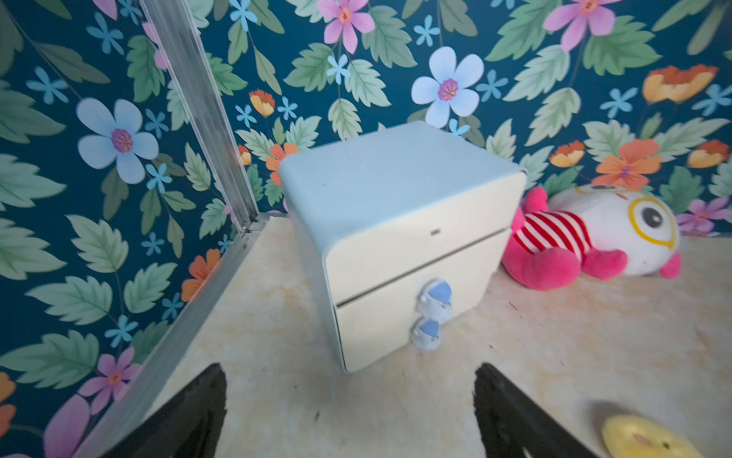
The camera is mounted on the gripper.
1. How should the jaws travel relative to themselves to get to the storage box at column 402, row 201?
right by 2.8 cm, then up by 2.7 cm, then forward by 9.6 cm
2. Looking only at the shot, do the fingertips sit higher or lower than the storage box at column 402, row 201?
lower
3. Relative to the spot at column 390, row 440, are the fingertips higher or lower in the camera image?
higher
